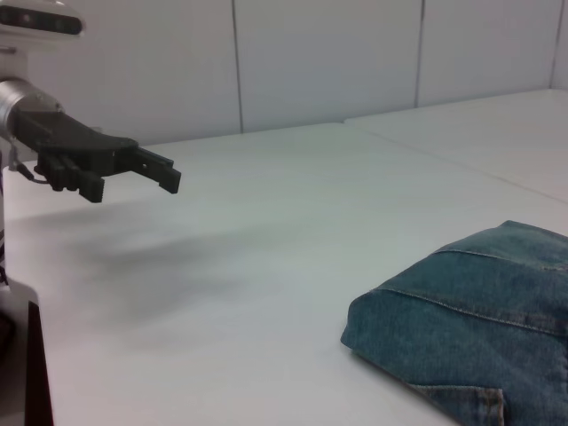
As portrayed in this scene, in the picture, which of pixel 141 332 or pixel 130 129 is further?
pixel 130 129

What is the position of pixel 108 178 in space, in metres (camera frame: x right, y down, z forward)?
(-0.254, -0.050, 0.759)

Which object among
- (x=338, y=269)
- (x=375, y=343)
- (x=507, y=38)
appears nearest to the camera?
(x=375, y=343)

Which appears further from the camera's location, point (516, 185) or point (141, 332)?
point (516, 185)

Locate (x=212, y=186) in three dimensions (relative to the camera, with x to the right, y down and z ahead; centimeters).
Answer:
(-10.2, -3.7, 71.3)

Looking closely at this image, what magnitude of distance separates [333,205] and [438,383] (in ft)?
1.114

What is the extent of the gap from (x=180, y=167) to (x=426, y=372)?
559 mm

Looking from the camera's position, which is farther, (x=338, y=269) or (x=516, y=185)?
(x=516, y=185)

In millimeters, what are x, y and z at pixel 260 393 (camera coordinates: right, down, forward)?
(-18, 112, 338)

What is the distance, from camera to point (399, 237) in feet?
1.801

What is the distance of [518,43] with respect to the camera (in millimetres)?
1161

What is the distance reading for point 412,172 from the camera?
0.746 meters

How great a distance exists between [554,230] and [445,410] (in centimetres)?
31.7

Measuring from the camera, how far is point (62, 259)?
52.6 centimetres

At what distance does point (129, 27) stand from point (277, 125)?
30.8cm

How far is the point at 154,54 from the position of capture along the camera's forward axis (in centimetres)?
87.9

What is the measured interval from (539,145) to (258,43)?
0.492m

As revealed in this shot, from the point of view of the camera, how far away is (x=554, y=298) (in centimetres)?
33.1

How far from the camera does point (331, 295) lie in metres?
0.447

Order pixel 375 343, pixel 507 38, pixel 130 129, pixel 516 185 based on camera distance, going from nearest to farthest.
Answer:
pixel 375 343 → pixel 516 185 → pixel 130 129 → pixel 507 38

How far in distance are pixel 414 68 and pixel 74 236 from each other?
76.5 cm

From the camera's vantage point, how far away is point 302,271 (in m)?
0.487

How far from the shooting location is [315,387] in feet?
1.122
